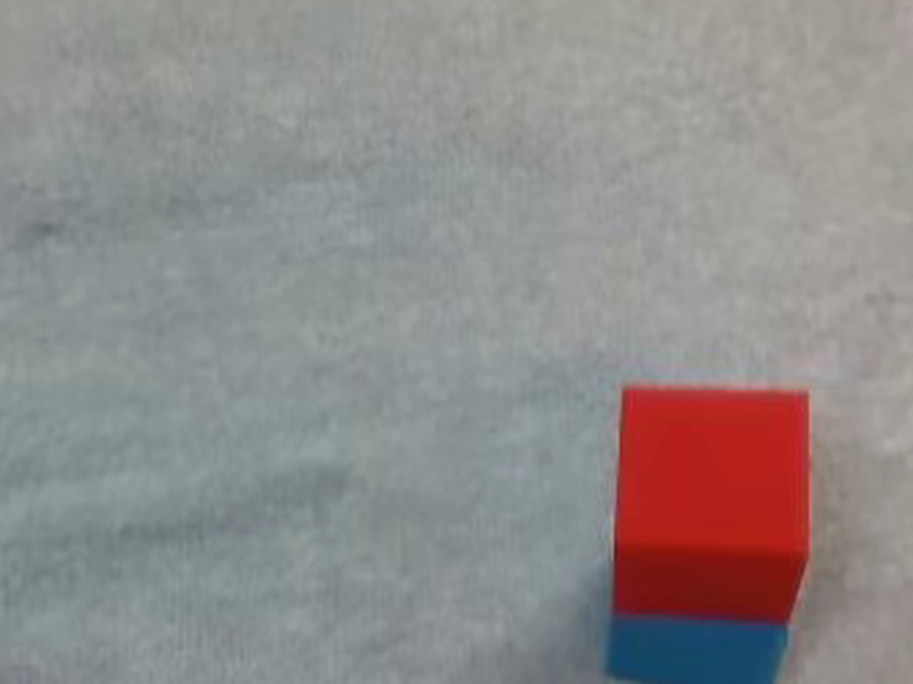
Width of the red cube at <714, 500> please.
=> 3.8 cm
Estimate depth: the blue cube at <698, 655>.
=> 38.2 cm
